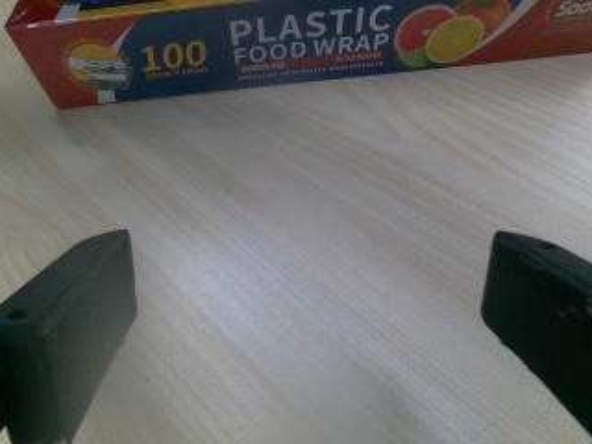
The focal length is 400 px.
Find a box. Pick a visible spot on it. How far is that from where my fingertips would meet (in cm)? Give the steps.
Where the fingertips would meet: pixel (302, 252), depth ≈ 11.2 cm
Box: pixel (110, 50), depth ≈ 20.9 cm
Forward = object depth − fingertip depth = 20.9 − 11.2 = 9.7 cm
Right of the fingertips ≈ -9.3 cm
Down from the fingertips ≈ -9.8 cm
Straight-line distance = √(forward² + right² + down²) = √(9.7² + (-9.3)² + (-9.8)²) = 16.6 cm
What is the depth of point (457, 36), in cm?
21.6
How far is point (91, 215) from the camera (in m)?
0.192
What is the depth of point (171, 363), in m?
0.153
